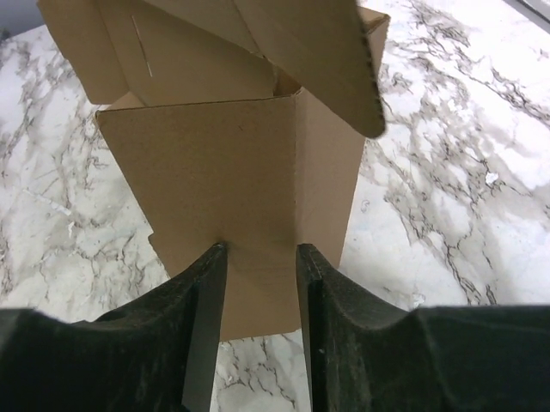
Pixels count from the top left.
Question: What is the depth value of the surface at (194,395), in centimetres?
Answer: I'd estimate 8.7 cm.

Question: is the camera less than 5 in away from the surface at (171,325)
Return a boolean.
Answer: True

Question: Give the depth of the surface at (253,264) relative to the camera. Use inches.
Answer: It's 6.6 in away.

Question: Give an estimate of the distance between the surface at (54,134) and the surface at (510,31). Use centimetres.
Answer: Roughly 54.8 cm in a straight line.

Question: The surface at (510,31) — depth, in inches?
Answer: 13.9 in or so.

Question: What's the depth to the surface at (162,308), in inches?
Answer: Close to 3.1 in.

